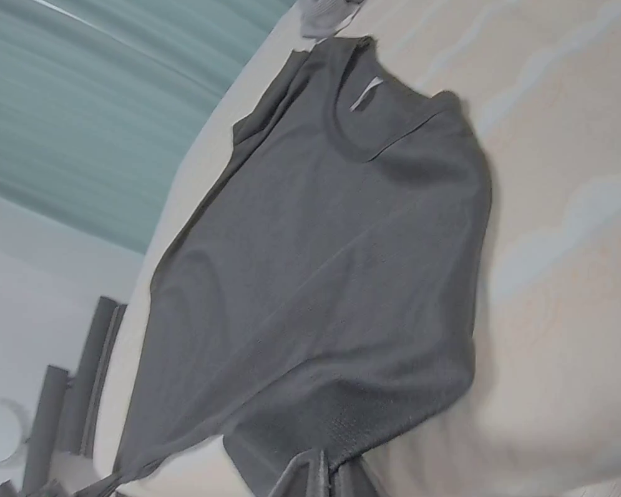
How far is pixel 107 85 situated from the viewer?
157.7 centimetres

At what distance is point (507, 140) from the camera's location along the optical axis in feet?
0.412

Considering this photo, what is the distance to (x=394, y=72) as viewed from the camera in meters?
0.232

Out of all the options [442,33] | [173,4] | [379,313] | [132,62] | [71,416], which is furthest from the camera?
[71,416]

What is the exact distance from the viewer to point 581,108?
10.0 centimetres

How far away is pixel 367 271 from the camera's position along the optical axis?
147mm

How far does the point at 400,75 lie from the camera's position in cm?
22.4

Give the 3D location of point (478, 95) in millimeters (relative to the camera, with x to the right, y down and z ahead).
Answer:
(87, -82, 152)

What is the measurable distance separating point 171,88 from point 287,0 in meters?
0.766

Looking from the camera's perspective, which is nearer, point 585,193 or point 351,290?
point 585,193

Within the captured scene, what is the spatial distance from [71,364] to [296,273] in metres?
2.627

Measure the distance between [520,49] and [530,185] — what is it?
92mm

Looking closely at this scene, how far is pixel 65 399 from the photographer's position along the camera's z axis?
1.779 m

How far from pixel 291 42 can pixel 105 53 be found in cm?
144.9

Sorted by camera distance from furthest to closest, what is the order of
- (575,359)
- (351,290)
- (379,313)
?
(351,290)
(379,313)
(575,359)

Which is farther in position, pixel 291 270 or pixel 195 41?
pixel 195 41

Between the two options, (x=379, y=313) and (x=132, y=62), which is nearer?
(x=379, y=313)

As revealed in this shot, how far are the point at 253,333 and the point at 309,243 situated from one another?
6.8cm

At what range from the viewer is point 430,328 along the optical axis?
0.343 ft

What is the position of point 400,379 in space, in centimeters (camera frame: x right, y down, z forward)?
(3.1, 4.5, 10.3)

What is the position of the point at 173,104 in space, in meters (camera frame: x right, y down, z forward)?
(-0.778, -0.829, 1.715)

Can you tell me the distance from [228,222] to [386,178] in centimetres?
24.4

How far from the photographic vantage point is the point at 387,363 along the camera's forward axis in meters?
0.111
